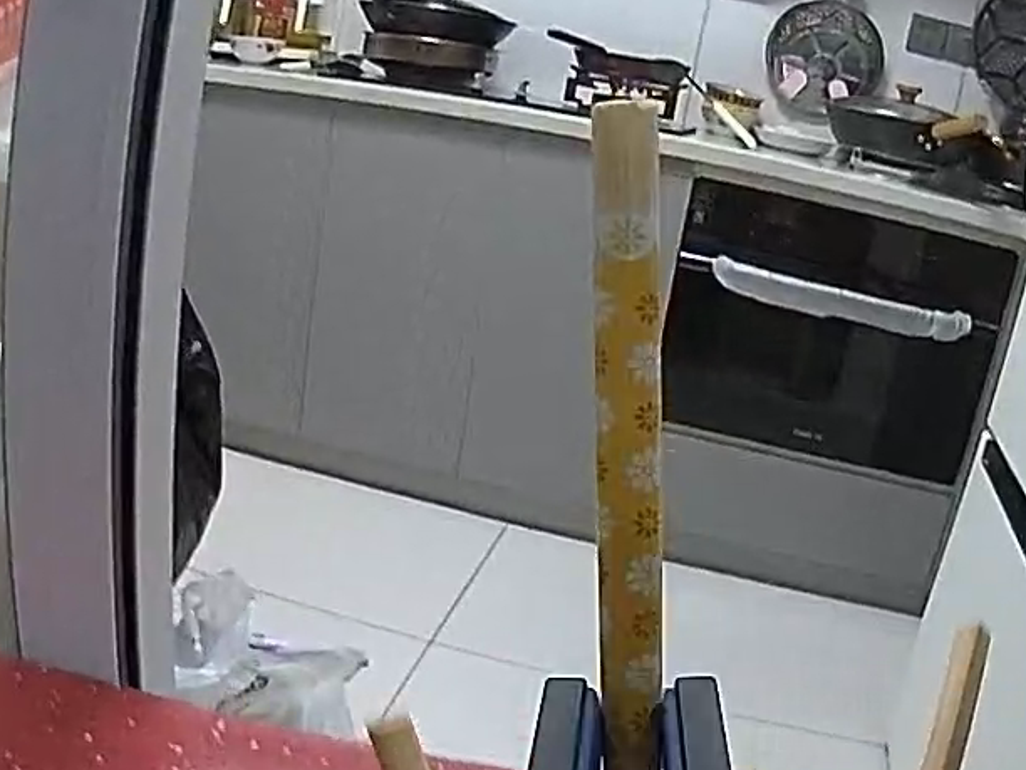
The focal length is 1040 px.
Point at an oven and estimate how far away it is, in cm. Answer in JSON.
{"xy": [822, 329], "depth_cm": 178.4}
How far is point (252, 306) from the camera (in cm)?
193.9
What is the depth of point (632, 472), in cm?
11.2
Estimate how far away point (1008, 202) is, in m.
1.801
